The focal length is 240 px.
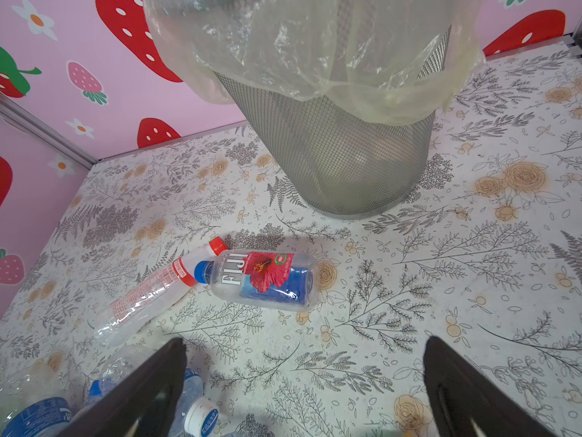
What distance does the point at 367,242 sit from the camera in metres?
0.333

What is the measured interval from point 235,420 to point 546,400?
31.3 centimetres

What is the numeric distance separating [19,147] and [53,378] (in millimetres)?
572

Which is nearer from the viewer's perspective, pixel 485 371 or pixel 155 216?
pixel 485 371

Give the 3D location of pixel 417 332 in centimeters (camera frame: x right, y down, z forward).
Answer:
(14.0, 11.7, 26.4)

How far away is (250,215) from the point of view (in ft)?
1.434

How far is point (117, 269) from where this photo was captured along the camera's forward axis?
0.505m

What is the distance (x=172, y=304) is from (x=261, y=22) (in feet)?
1.277

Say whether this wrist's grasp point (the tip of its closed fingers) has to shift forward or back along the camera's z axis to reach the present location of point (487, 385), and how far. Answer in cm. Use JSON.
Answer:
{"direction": "back", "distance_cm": 2.8}

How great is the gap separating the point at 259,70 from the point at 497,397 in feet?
0.536

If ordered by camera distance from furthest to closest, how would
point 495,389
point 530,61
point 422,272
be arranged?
point 530,61
point 422,272
point 495,389

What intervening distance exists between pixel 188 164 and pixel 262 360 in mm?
441

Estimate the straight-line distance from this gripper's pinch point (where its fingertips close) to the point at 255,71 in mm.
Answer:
140

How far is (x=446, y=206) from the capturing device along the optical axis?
1.024 feet

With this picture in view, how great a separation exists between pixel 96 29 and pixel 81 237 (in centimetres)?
41.8

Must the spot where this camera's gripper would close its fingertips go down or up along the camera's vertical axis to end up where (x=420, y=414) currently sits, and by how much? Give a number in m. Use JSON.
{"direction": "down", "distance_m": 0.128}

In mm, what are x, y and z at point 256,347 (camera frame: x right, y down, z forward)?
(-44, 158, 327)

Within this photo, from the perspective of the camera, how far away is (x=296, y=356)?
0.302 m

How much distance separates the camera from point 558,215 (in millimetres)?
259

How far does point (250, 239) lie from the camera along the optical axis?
413 mm

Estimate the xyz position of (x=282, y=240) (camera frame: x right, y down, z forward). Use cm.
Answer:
(-1.2, 3.2, 38.7)

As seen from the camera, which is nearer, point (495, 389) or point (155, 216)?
point (495, 389)

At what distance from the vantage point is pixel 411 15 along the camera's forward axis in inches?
5.07

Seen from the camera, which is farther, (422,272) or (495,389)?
(422,272)

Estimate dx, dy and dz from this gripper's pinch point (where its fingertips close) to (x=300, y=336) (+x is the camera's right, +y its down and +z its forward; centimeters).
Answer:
(0.6, 9.0, 21.6)

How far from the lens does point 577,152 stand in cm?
28.0

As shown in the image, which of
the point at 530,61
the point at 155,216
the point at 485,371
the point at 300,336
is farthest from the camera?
the point at 155,216
